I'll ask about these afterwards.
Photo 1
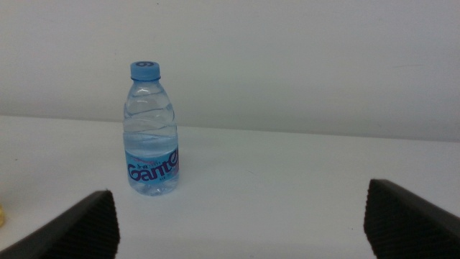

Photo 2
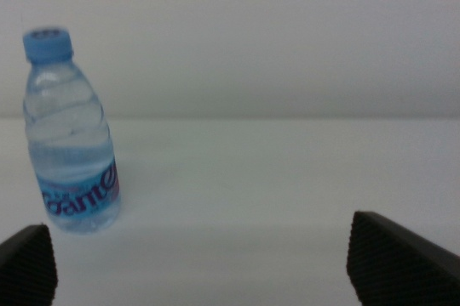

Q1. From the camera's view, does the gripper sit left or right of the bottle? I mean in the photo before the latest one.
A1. right

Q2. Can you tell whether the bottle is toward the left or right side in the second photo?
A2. left

